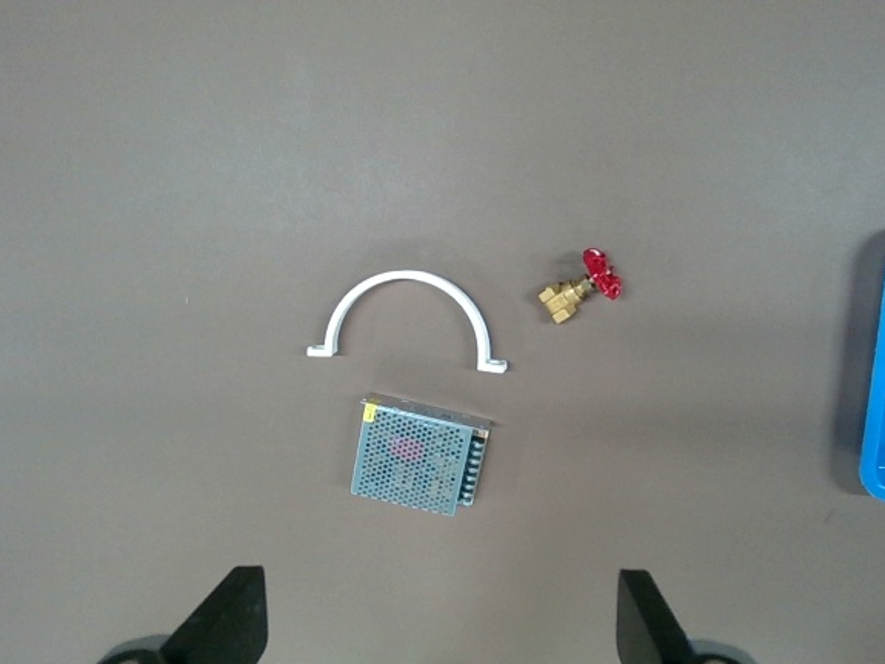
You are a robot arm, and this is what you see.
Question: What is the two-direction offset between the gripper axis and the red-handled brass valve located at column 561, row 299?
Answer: It's 3.4 inches right and 3.9 inches up.

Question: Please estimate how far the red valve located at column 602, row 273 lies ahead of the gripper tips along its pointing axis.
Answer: It's 15.4 inches.

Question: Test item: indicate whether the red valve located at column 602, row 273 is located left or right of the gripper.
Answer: Looks like right.

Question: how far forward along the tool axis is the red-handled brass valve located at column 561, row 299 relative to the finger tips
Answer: 16.2 inches from the fingertips.

